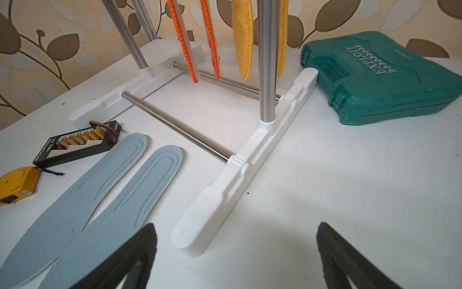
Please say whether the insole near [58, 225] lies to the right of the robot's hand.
No.
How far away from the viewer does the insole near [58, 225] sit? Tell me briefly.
That's 24.7 centimeters.
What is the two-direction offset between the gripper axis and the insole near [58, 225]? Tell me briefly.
Move 27.1 centimeters to the left and 12.9 centimeters down.
